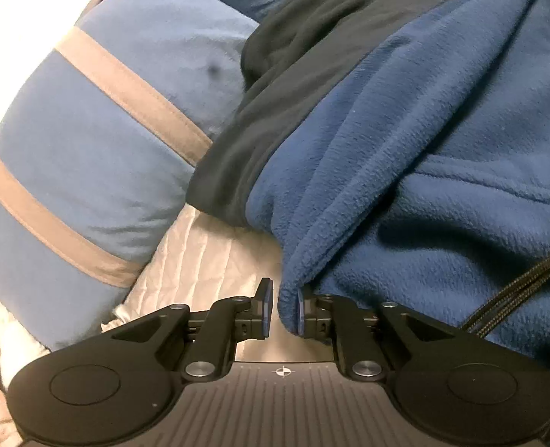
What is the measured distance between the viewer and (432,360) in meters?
0.056

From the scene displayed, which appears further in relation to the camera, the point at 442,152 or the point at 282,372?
the point at 442,152

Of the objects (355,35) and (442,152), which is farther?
(355,35)

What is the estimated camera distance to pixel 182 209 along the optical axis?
371 mm

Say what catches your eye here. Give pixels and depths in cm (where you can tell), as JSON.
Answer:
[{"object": "dark navy garment", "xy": [286, 93], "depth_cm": 22.1}, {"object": "white quilted cover", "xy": [202, 268], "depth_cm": 28.1}, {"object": "blue fleece jacket", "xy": [437, 139]}]

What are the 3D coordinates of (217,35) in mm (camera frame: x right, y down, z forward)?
(-78, -244, 299)

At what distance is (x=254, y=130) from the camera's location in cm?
22.4

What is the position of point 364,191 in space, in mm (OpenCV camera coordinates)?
(40, -14, 121)

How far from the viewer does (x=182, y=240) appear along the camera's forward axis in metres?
0.337

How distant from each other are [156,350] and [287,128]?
0.169 metres

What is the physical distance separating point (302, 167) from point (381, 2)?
227mm

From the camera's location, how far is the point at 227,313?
95 millimetres

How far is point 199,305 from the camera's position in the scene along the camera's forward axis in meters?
0.256

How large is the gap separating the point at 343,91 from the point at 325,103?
0.015 meters

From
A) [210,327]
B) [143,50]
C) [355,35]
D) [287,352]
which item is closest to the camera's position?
[210,327]

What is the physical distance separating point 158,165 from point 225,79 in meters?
0.139

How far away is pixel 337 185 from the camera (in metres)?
0.136

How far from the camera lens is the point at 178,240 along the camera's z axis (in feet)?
1.128
